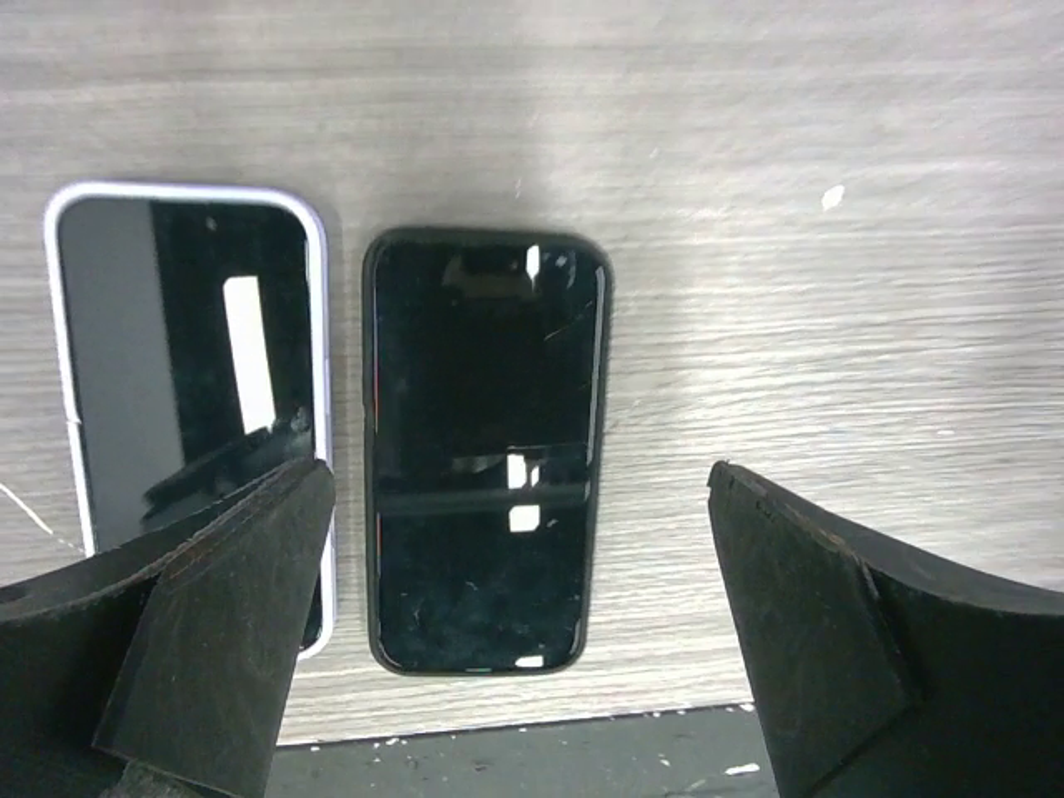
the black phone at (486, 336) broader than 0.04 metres yes
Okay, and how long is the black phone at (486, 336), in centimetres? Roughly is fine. 15
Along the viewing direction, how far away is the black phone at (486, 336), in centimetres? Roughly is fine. 20
